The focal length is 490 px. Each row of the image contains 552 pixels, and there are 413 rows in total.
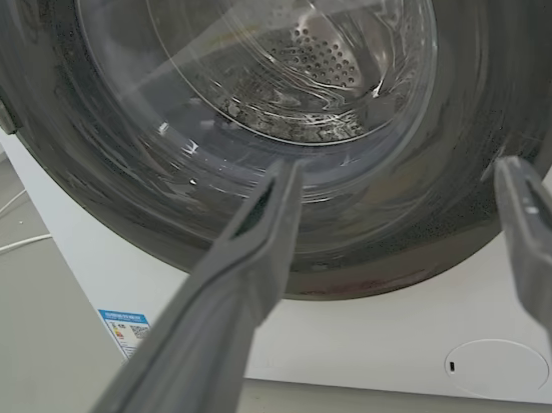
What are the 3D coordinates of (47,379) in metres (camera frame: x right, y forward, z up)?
(-0.322, 0.834, -0.246)

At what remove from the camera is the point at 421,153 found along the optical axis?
381 millimetres

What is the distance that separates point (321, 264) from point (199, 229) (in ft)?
0.386

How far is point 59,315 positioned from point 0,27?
0.616 meters

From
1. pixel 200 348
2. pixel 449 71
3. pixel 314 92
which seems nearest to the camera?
pixel 200 348

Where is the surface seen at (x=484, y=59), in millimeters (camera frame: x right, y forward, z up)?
(138, 307, 99)

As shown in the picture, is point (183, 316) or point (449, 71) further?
point (449, 71)

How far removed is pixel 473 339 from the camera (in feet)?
1.676

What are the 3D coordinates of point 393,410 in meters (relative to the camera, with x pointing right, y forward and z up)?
(0.142, 0.619, -0.248)

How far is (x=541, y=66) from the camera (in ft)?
0.932

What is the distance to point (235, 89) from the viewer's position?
48.3cm

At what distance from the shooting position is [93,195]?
51.7 cm

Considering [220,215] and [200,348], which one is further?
[220,215]

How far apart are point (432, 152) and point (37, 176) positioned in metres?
0.413

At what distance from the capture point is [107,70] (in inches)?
18.39

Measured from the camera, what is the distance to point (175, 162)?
495 millimetres

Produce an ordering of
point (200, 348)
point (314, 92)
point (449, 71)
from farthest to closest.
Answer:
point (314, 92) → point (449, 71) → point (200, 348)

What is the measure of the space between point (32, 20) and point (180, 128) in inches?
5.71

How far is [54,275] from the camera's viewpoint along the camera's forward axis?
1048 mm

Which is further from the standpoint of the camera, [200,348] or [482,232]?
[482,232]

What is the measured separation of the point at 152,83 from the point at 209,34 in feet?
0.234

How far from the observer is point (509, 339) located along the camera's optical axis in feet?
1.620

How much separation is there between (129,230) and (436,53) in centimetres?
34.1
